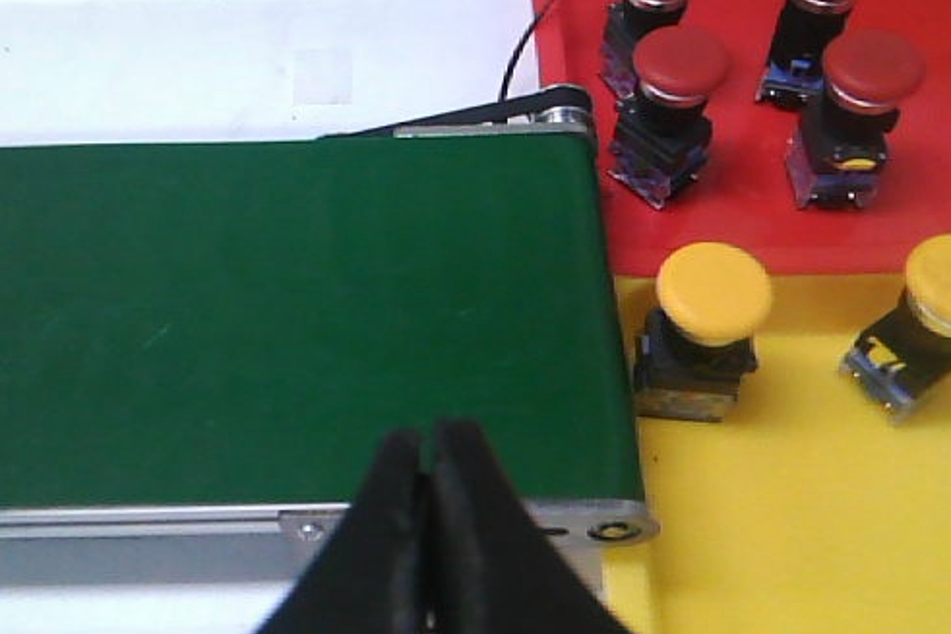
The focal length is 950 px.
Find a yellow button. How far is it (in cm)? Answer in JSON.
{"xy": [715, 295], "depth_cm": 31.3}
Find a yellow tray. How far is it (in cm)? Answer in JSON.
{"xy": [845, 570], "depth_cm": 33.3}
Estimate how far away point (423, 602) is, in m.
0.082
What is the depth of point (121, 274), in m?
0.336
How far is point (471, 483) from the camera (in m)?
0.095
